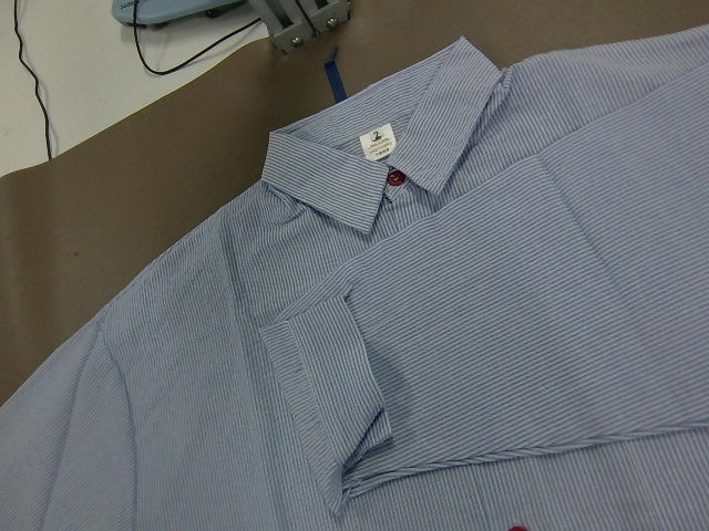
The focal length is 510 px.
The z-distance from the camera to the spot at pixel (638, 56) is 13 inches.
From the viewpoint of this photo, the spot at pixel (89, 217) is 19 inches away.
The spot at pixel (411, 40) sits 16 inches from the camera.
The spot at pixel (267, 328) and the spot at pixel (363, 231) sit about 4 inches from each other.
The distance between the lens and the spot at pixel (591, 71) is 13 inches.
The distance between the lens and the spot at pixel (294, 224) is 15 inches.
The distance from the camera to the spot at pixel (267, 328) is 15 inches.
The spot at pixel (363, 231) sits 14 inches from the camera.
